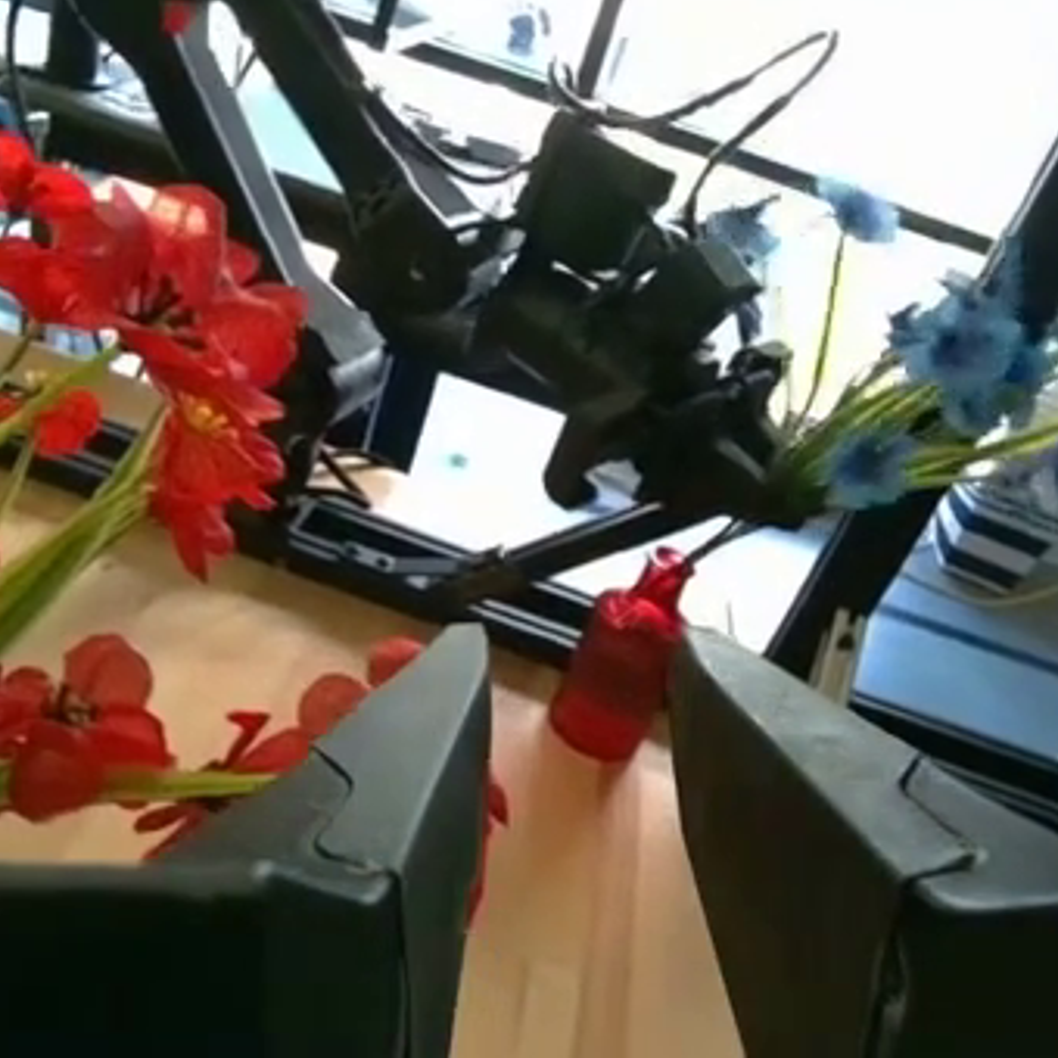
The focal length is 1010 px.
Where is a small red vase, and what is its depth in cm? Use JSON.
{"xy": [623, 651], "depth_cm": 57.7}
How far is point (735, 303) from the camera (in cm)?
47.5
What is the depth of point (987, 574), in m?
2.72
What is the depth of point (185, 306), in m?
0.17
